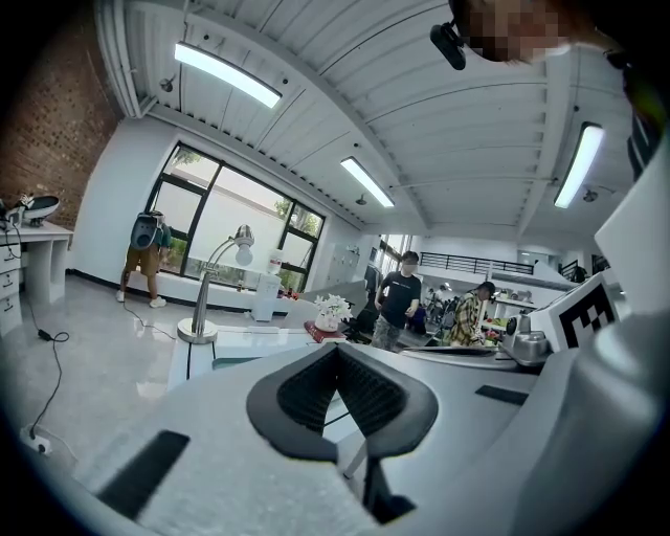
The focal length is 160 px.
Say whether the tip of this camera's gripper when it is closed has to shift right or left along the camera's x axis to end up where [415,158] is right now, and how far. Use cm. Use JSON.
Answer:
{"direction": "right", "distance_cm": 103.4}

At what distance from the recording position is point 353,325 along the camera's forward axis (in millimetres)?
2847

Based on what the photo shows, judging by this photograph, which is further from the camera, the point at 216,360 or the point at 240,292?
the point at 240,292

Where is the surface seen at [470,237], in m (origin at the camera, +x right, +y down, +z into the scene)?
(2.702, -0.562, 2.543)

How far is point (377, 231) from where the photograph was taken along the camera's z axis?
4.18 metres

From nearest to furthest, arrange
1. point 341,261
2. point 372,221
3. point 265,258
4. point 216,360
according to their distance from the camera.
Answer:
point 216,360, point 265,258, point 341,261, point 372,221

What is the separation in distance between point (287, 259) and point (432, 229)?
10.892 feet

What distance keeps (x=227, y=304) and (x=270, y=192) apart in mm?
2332

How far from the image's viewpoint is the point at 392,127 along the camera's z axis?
1352 mm

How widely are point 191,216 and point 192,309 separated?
5.071 ft

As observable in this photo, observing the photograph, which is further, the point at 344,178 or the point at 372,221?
the point at 372,221

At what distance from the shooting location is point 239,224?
2.66 meters

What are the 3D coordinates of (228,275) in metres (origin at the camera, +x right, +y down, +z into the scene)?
(-1.984, 0.198, 2.628)

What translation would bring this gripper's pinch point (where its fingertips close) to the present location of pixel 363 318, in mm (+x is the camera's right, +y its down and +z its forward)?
(544, 965, 2770)

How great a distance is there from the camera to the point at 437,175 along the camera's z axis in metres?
1.81

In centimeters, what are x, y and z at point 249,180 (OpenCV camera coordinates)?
(-165.7, -165.6, 264.2)

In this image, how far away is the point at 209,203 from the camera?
223.9cm

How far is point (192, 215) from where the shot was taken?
207.1 cm

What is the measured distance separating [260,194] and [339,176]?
5.286 feet

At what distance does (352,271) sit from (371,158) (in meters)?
2.57

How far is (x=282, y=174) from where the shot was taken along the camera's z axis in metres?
2.69

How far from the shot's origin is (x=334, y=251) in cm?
340.2

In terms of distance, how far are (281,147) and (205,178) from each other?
1.45 m

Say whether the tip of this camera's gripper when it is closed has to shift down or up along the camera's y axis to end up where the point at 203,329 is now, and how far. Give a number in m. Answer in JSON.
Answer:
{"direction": "down", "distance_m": 0.174}

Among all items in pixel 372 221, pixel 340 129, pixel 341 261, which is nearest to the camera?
pixel 340 129

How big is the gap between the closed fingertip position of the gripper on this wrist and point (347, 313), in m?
0.74

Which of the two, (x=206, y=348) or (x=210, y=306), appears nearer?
(x=206, y=348)
